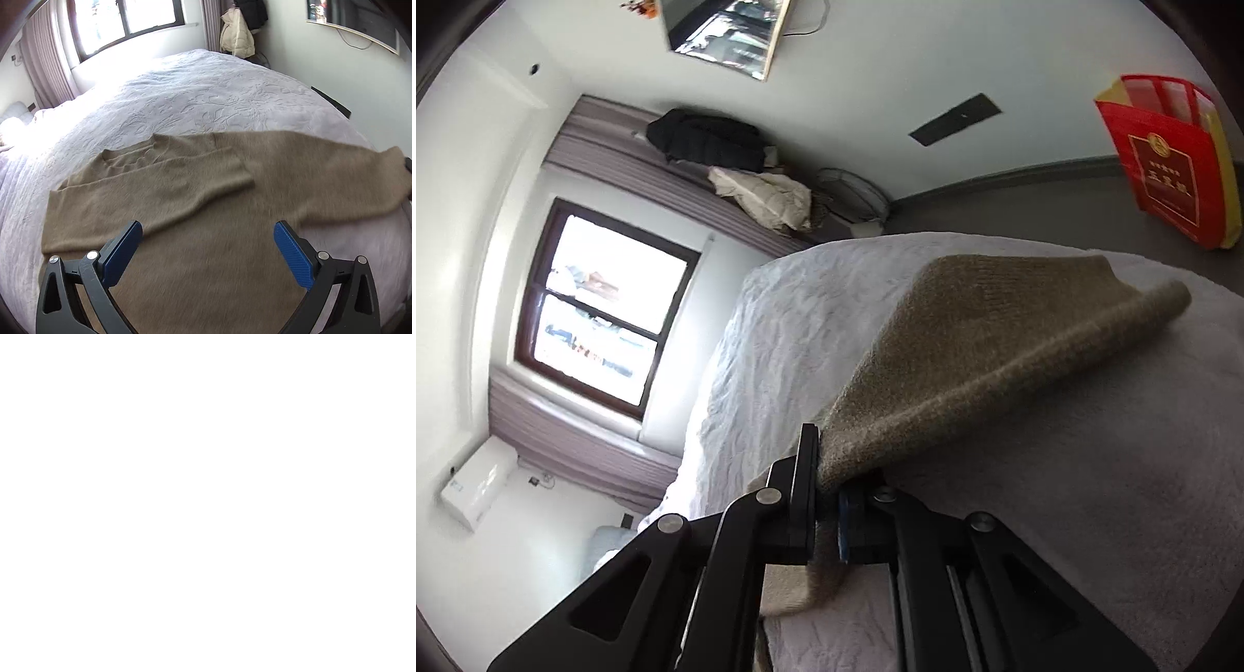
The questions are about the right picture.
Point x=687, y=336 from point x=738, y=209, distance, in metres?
~0.84 m
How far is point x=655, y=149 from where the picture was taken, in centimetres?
~142 cm
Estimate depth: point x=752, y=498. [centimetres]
~8 cm
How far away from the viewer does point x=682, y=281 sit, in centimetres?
~188 cm
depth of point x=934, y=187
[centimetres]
~120 cm
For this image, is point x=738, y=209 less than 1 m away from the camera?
No
